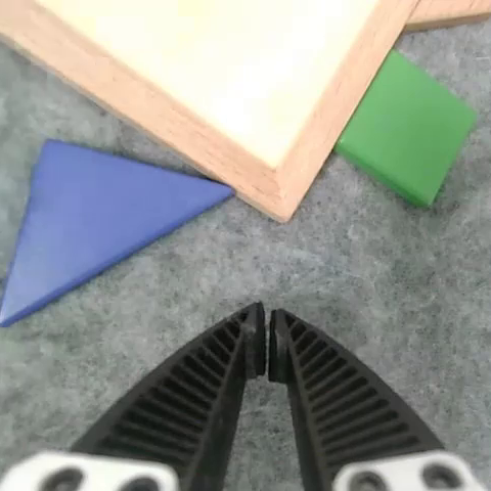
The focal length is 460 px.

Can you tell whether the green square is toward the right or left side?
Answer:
right
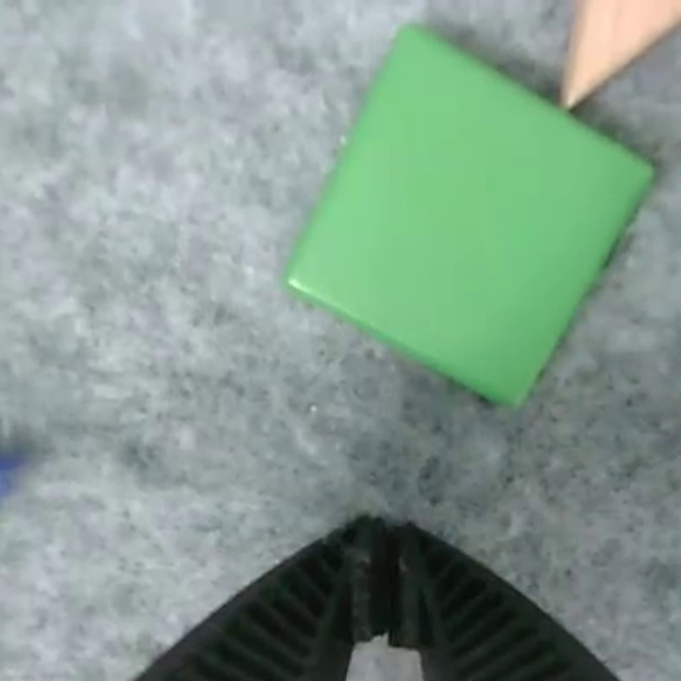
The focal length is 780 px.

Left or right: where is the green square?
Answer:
right
